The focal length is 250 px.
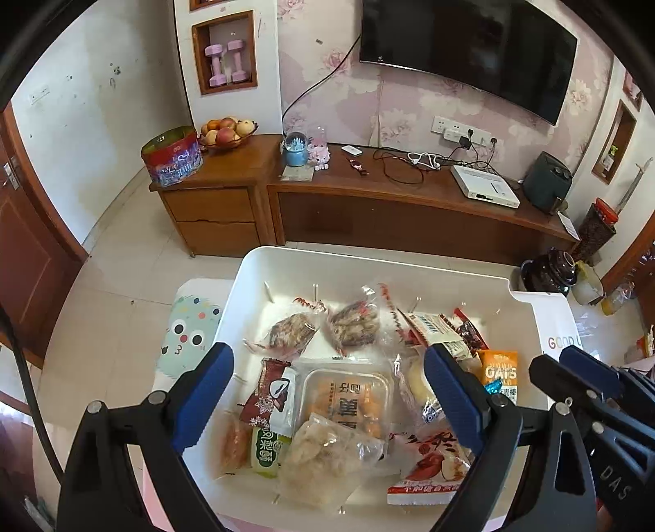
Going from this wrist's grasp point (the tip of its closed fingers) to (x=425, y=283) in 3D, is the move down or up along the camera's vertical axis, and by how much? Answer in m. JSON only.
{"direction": "up", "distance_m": 0.029}

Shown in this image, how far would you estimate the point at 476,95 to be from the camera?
0.794 metres

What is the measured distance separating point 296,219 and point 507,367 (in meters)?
1.042

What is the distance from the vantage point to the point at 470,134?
3.191 feet

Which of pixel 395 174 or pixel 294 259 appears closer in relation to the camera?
pixel 294 259

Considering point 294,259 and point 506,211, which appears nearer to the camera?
point 294,259

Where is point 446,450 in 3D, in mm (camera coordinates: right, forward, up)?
(97, 150, -139)

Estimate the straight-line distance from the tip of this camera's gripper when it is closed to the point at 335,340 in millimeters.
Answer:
135

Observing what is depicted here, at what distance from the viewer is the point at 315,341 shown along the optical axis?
27.6cm

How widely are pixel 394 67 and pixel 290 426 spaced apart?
122.0 cm

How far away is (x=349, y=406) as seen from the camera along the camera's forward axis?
19.8 cm

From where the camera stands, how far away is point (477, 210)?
91.1 cm

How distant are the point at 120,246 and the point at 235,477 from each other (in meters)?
1.709

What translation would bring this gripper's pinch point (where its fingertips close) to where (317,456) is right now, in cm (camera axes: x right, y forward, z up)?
(-0.6, 2.5, -10.0)

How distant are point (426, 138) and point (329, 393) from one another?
4.181ft

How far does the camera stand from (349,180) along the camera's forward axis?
965 mm

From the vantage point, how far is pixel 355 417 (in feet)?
0.632

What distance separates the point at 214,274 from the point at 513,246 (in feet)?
5.030

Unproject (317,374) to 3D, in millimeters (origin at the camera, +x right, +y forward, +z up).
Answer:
(-8, 222, -89)

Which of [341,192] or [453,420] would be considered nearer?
[453,420]

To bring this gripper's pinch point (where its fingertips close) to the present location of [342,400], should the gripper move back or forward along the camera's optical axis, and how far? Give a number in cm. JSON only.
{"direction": "forward", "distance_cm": 7.1}

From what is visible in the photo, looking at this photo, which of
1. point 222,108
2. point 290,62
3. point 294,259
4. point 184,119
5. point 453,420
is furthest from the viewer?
point 184,119

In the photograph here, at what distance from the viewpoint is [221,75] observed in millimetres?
801

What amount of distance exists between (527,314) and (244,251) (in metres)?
1.106

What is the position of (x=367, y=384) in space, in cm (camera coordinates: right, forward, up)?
(3.8, 21.2, -9.7)

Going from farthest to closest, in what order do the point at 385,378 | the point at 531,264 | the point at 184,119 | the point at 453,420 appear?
the point at 184,119 > the point at 531,264 > the point at 385,378 > the point at 453,420

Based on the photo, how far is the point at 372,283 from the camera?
264 millimetres
